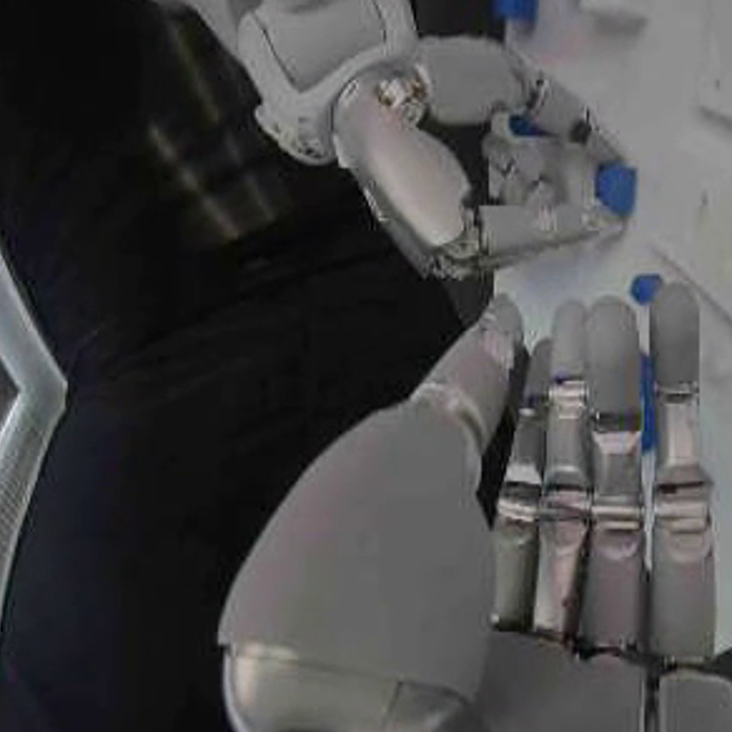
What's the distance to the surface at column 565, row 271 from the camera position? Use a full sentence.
The camera's distance to the surface at column 565, row 271 comes out to 0.242 m.
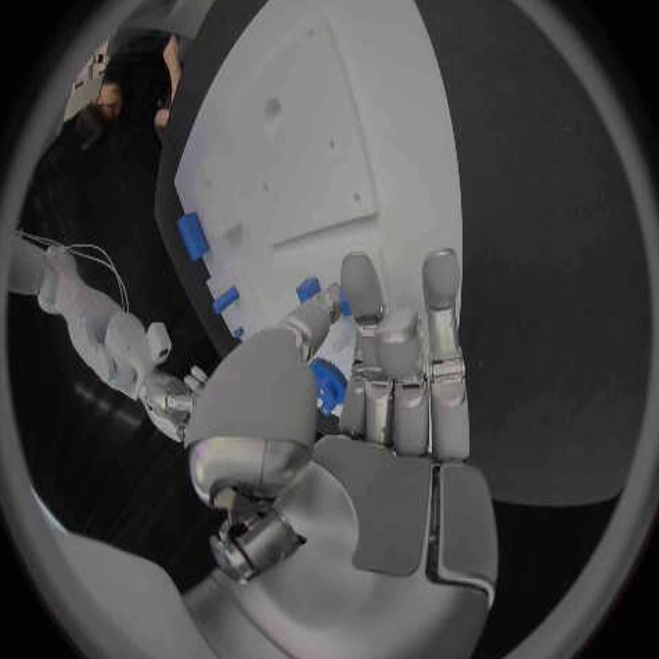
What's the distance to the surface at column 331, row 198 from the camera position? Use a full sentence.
The camera's distance to the surface at column 331, row 198 comes out to 0.112 m.
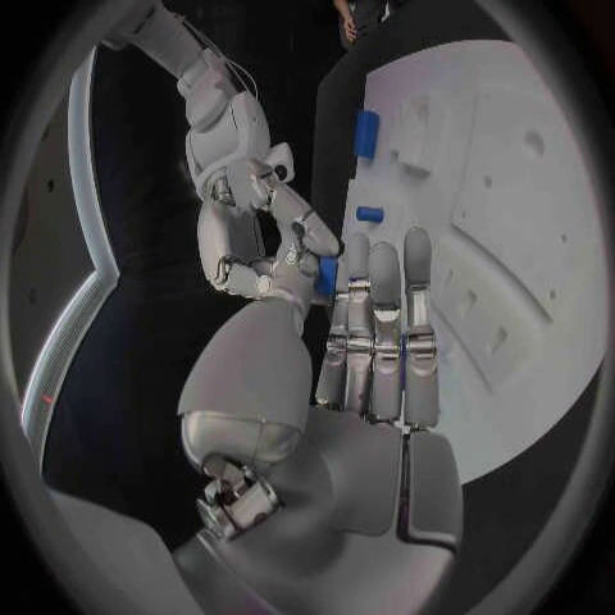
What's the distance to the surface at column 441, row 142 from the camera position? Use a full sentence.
The camera's distance to the surface at column 441, row 142 comes out to 0.110 m.
